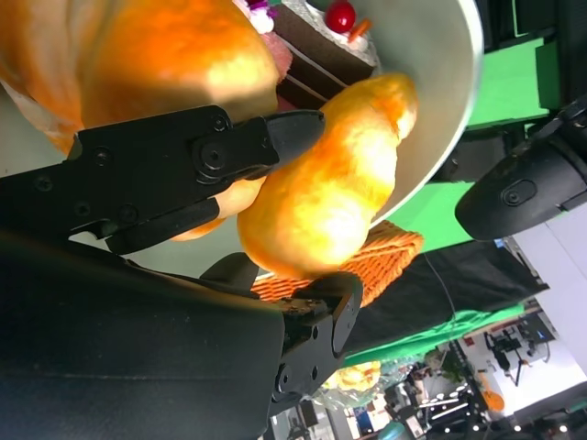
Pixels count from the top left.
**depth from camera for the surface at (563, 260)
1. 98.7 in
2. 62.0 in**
1.

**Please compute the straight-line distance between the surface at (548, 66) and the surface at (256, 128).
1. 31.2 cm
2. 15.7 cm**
2.

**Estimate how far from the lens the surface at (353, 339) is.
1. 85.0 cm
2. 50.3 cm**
1.

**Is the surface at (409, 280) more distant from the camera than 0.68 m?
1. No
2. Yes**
2.

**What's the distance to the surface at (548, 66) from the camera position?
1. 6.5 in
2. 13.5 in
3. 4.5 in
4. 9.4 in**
1.

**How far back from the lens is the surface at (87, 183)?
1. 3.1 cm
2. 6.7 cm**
2.

